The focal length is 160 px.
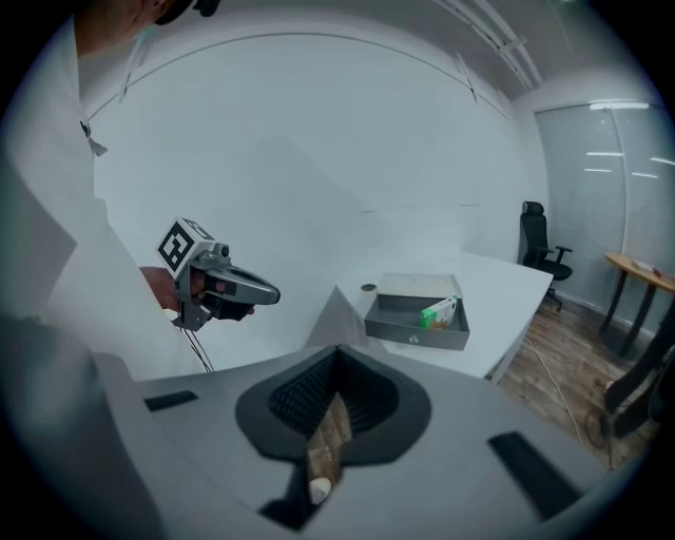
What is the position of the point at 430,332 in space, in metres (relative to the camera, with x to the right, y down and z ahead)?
(0.182, 0.127, 0.278)

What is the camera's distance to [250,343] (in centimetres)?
63.0

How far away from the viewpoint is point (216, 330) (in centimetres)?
57.4

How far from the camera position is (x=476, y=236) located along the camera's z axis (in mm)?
871

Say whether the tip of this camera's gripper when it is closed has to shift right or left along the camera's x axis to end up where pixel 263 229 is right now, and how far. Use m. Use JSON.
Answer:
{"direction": "left", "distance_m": 0.270}

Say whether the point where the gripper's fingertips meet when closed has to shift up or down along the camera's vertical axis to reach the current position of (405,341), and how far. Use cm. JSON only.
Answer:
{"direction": "down", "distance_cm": 10.3}

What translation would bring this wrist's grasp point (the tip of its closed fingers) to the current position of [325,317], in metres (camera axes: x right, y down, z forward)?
(-0.053, 0.170, 0.592)

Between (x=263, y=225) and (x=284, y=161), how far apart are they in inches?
9.71

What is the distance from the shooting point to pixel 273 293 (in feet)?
0.69

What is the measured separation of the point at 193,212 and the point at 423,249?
1027 millimetres

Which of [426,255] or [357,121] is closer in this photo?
[357,121]

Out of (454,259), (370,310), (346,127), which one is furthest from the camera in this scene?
(454,259)

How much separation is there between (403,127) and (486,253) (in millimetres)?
1057

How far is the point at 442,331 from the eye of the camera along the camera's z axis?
266 millimetres

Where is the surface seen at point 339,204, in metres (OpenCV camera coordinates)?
(0.001, -0.251, 0.596)

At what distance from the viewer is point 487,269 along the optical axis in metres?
0.57

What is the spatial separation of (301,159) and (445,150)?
786 millimetres

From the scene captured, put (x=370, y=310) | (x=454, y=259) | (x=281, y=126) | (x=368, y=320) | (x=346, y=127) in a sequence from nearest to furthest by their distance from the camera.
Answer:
(x=368, y=320), (x=370, y=310), (x=281, y=126), (x=346, y=127), (x=454, y=259)

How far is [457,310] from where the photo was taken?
1.070ft

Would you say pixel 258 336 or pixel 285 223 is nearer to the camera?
pixel 285 223

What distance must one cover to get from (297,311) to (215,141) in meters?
0.75

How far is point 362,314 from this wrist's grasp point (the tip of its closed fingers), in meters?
0.36

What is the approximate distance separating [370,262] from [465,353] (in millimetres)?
500

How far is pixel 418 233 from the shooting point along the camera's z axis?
729 mm

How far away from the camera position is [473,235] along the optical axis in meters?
0.86

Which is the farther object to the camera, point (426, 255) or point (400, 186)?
point (426, 255)

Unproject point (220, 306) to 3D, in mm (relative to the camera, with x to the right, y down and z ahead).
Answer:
(-185, 59, 213)
